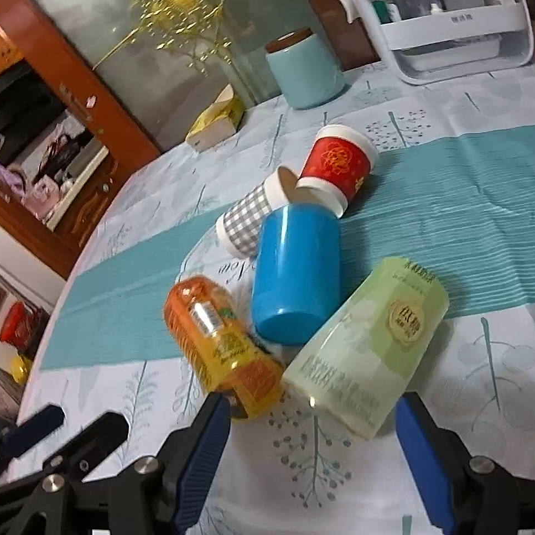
The actual length of the blue plastic cup located at (297, 259) is close to 112 mm.
The blue plastic cup located at (297, 259) and the red paper cup located at (340, 159) are 121 mm apart.
The blue plastic cup located at (297, 259) has a width of 63 mm.
The red paper cup located at (340, 159) is at a depth of 292 mm.
